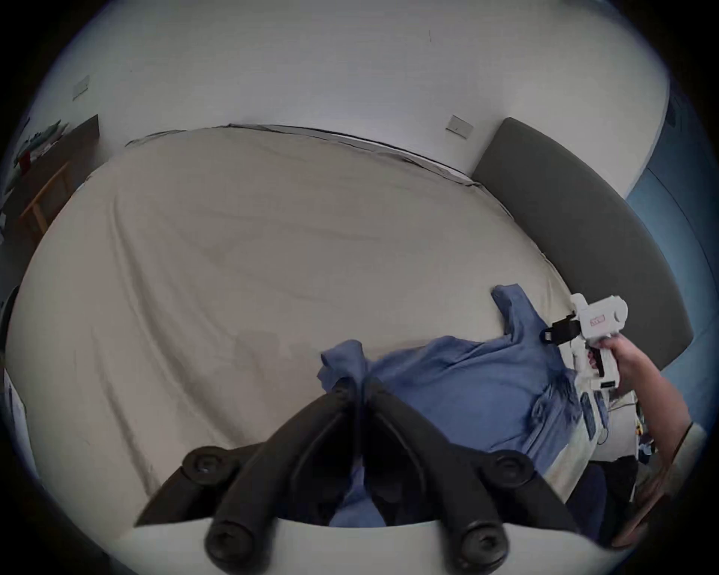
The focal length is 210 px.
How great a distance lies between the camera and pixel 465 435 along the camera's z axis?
0.686 ft

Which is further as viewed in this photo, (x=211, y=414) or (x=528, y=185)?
(x=528, y=185)

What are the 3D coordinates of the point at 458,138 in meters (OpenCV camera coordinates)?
(0.567, -0.862, 0.941)

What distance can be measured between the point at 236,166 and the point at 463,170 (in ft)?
4.232

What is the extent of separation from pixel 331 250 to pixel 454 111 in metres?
1.126

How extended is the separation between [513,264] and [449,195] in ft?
1.141

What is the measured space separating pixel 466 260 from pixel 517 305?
0.160 m

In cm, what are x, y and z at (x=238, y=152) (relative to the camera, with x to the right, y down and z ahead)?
(-37.2, -41.8, 49.7)

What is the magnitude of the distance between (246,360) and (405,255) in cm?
32.2

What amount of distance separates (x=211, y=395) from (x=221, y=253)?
0.205 meters

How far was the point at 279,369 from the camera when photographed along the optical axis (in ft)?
0.713

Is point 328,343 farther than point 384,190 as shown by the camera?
No

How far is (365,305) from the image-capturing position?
30.5 cm

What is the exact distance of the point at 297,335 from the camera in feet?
0.814

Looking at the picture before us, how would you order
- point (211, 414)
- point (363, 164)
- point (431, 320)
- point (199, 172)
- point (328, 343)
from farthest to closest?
point (363, 164) → point (199, 172) → point (431, 320) → point (328, 343) → point (211, 414)

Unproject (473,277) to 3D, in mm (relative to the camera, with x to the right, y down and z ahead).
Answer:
(253, -24, 432)

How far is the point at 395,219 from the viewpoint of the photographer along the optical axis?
469mm

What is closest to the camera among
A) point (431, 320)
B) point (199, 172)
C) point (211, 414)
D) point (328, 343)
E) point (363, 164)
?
point (211, 414)

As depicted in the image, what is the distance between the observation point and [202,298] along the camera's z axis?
0.757 ft

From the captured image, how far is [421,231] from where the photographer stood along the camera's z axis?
472 millimetres

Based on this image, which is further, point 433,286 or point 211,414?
point 433,286

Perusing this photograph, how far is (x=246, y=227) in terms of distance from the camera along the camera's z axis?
32.5 cm

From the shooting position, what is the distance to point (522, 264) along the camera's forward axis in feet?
1.908
